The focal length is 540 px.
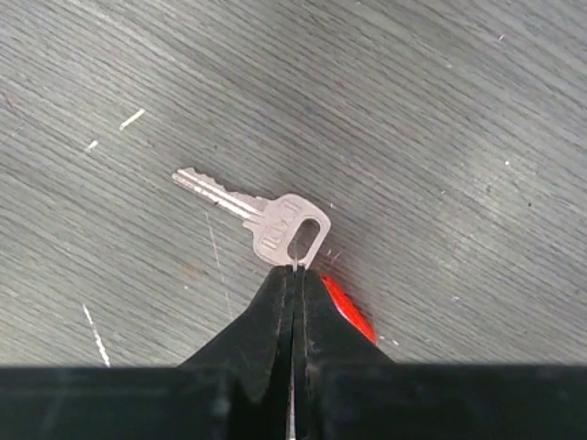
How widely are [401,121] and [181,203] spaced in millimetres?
77

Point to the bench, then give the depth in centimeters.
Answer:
(527, 87), 15.6 centimeters

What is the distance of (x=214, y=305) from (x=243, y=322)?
0.305 ft

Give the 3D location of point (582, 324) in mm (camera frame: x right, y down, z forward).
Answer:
(100, 36, 182)

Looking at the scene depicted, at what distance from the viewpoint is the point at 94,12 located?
0.161 meters

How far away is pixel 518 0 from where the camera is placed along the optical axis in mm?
148

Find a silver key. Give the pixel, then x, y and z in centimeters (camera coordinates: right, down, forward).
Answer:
(277, 225), at (-0.5, 0.2, 17.9)

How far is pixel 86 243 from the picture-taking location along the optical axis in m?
0.190

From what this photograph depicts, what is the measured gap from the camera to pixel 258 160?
17.2cm

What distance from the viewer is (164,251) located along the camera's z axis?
7.39 inches

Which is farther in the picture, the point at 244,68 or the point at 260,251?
the point at 260,251

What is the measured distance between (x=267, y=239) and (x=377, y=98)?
5.9cm

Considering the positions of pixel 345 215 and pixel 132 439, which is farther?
pixel 345 215

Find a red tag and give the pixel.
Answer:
(346, 307)

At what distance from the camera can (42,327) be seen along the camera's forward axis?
0.205m

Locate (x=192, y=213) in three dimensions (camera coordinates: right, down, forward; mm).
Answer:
(-34, -2, 181)

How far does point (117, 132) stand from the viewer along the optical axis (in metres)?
0.174

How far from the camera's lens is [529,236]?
172 millimetres

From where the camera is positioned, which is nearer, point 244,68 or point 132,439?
point 132,439
